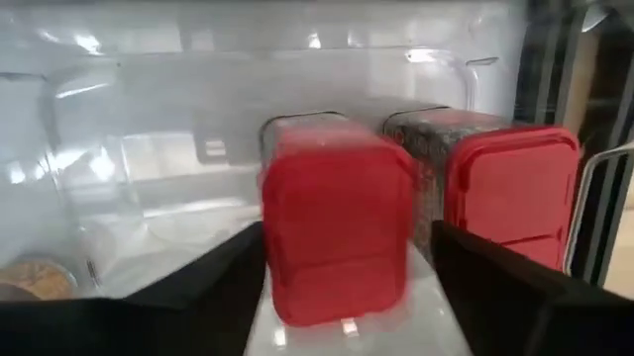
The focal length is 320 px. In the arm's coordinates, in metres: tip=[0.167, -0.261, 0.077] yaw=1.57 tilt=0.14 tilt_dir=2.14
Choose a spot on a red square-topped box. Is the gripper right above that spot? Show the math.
Red square-topped box: pixel (337, 232)
Where the gripper would land: (354, 233)
Offset right in the image ≈ -0.008 m
Offset up in the image ≈ 0.006 m
Image right, in the arm's axes = (cos(yaw), sin(yaw)) = (cos(1.57), sin(1.57)) = (0.001, 1.000)
Image up, in the arm's axes = (-sin(yaw), cos(yaw)) = (-1.000, 0.001)
Move = offset right × image right + offset up × image up = -0.008 × (0.001, 1.000) + 0.006 × (-1.000, 0.001) = (-0.006, -0.008) m
New position = tip + move = (0.167, -0.261) + (-0.006, -0.008) = (0.161, -0.269) m
Length of the move = √((-0.006)² + (-0.008)²) = 0.010 m
Lined up (within 0.02 m)? 0.010 < 0.02, so yes
